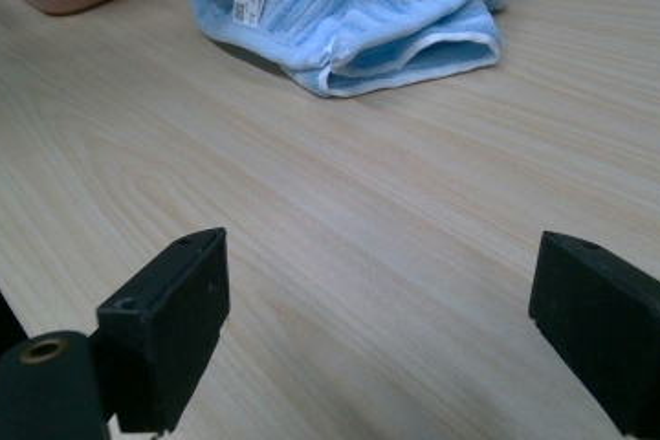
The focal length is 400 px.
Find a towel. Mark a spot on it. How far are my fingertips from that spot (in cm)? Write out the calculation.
Where the fingertips would meet: at (371, 250), depth ≈ 11.2 cm
Towel: at (352, 48), depth ≈ 19.5 cm
Forward = object depth - fingertip depth = 19.5 - 11.2 = 8.3 cm
Right of the fingertips ≈ -0.2 cm
Down from the fingertips ≈ -9.3 cm
Straight-line distance = sqrt(forward^2 + right^2 + down^2) = sqrt(8.3^2 + (-0.2)^2 + (-9.3)^2) = 12.5 cm
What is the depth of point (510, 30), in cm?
24.8
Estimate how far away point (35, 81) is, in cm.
26.7
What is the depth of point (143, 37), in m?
0.293
